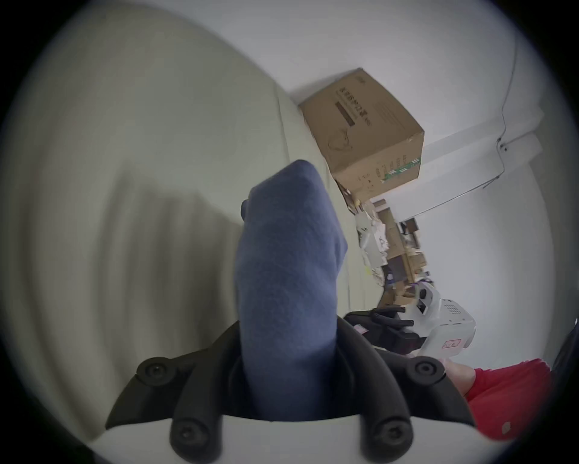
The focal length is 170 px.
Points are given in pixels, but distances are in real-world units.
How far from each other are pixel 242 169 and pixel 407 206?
309.1cm

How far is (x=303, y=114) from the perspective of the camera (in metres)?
0.88

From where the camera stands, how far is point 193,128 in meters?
0.17

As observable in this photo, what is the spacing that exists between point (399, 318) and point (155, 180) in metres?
0.34

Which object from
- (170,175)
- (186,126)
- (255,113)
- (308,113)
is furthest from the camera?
(308,113)

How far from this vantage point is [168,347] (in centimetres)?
8.1

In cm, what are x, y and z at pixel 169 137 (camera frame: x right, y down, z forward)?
(-12.8, -10.0, 13.4)

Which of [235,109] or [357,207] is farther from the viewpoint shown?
[357,207]

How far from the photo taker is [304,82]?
0.76 metres

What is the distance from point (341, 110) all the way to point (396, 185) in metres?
0.61

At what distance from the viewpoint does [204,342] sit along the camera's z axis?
0.10 metres

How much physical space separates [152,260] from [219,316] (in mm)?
70

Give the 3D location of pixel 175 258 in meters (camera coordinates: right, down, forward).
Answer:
(-0.089, 0.020, 0.114)

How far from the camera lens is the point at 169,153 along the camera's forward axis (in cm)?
13.2

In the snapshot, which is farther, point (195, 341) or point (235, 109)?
point (235, 109)

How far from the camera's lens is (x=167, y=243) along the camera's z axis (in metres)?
0.11

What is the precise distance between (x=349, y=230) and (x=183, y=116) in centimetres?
60.0

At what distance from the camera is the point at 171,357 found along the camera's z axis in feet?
0.26

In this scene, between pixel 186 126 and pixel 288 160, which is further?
pixel 288 160

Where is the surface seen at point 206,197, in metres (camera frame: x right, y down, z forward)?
(-0.084, -0.036, 0.159)

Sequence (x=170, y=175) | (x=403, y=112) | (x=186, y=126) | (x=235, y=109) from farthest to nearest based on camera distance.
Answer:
(x=403, y=112)
(x=235, y=109)
(x=186, y=126)
(x=170, y=175)

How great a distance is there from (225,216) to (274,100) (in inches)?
22.60

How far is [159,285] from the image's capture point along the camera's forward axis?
96 millimetres
